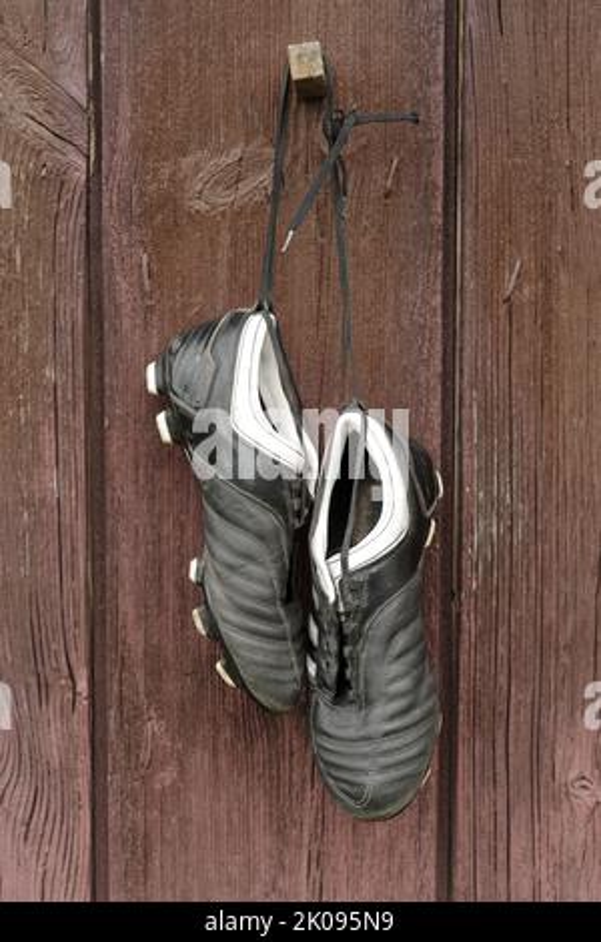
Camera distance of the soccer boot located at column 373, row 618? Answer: approximately 725 millimetres
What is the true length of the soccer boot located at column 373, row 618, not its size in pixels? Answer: approximately 280 millimetres
